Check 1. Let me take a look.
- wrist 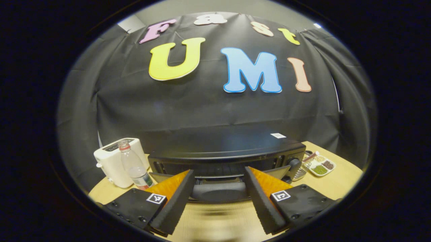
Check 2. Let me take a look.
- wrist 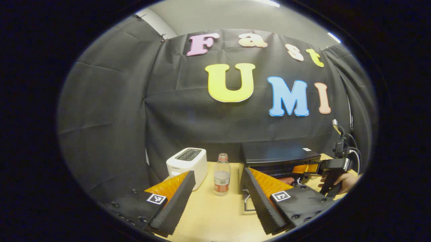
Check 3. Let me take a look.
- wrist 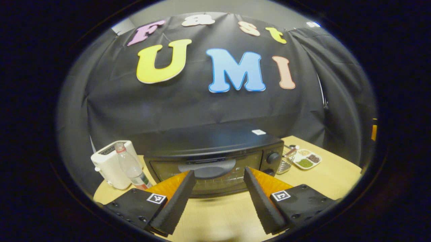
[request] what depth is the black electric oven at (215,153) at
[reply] Approx. 20.5 centimetres.
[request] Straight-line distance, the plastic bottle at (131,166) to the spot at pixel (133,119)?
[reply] Approx. 43.8 centimetres.
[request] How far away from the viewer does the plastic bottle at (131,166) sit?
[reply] Approx. 21.4 centimetres.
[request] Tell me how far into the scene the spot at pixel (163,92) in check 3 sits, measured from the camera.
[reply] Approx. 54.1 centimetres.
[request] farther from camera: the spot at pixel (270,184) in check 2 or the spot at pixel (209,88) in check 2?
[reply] The spot at pixel (209,88) in check 2.
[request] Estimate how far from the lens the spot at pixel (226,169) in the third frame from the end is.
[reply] Approx. 18.7 centimetres.
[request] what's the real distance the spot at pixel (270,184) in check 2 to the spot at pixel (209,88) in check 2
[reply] Approx. 71.6 centimetres.
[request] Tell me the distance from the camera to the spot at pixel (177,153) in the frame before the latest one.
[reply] Approx. 48.8 centimetres.
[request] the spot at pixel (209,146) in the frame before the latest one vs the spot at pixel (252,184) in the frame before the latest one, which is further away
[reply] The spot at pixel (209,146) in the frame before the latest one.
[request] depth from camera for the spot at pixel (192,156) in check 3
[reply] Approx. 20.1 centimetres.
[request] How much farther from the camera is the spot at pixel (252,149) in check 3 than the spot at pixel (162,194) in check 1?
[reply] 14.0 centimetres.
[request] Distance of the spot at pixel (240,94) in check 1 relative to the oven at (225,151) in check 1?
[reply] Approx. 42.7 centimetres.
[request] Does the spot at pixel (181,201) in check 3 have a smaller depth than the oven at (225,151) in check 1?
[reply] Yep.
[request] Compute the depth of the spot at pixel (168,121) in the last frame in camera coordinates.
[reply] Approx. 57.8 centimetres.
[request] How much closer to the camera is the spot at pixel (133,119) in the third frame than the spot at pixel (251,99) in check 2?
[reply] 16.2 centimetres.
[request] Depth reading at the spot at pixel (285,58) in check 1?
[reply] Approx. 51.3 centimetres.
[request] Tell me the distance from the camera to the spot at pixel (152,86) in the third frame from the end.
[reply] Approx. 49.2 centimetres.
